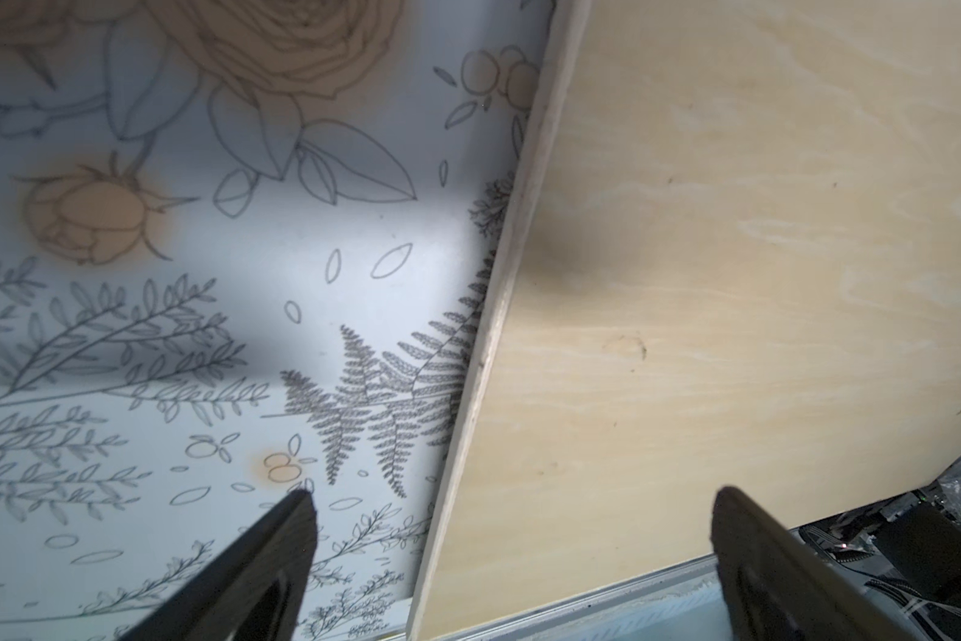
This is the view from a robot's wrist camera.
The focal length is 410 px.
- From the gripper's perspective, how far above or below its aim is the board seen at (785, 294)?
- 0.6 in up
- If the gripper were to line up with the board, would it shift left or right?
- Right
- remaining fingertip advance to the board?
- 2.6 in
